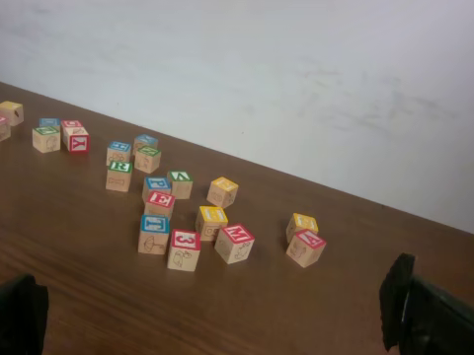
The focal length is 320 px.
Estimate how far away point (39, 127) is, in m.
0.50
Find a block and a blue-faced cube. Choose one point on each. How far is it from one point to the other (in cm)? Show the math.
Block: pixel (185, 249), depth ≈ 32.7 cm
Blue-faced cube: pixel (118, 149), depth ≈ 48.6 cm
Gap across the image ≈ 15.8 cm
Depth gap = 48.6 − 32.7 = 15.9 cm
Straight-line distance = √(gap across the image² + depth gap²) = √(15.8² + 15.9²) = 22.4 cm
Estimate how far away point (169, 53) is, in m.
0.59
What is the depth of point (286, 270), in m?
0.38
